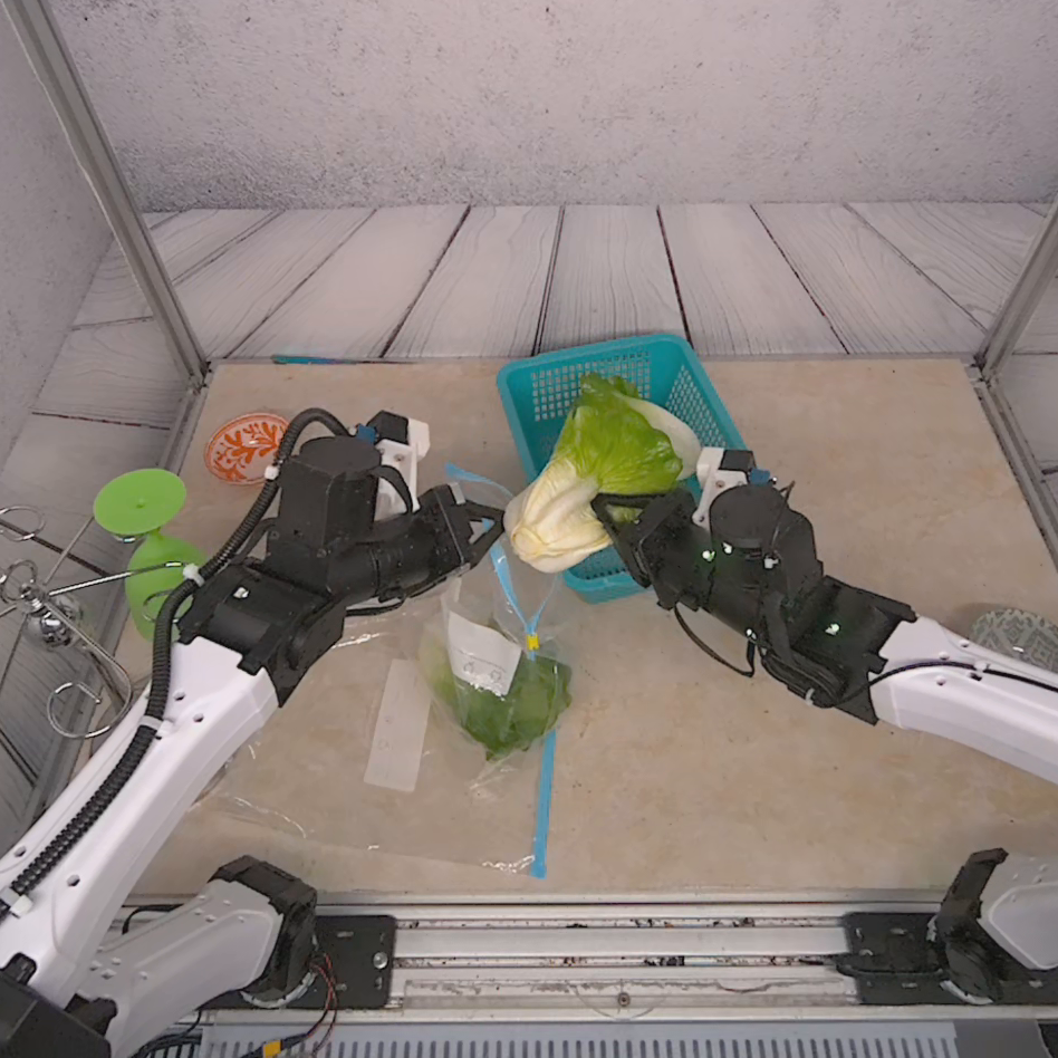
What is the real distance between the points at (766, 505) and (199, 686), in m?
0.384
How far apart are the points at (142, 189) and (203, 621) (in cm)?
73.5
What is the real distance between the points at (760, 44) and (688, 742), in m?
0.759
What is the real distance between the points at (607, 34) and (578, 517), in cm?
54.1
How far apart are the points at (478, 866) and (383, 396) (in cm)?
64.2
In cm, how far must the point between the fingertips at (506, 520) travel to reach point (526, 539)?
4.0
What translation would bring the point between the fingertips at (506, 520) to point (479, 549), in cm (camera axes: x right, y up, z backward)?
-1.9, -1.7, 5.5
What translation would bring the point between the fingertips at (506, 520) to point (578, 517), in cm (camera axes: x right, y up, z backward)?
6.4, 0.4, 1.0
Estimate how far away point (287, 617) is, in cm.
52.4
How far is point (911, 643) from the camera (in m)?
0.560
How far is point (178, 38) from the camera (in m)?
0.918
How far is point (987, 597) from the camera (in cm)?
98.8
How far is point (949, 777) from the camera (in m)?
0.853
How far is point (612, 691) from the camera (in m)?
0.915
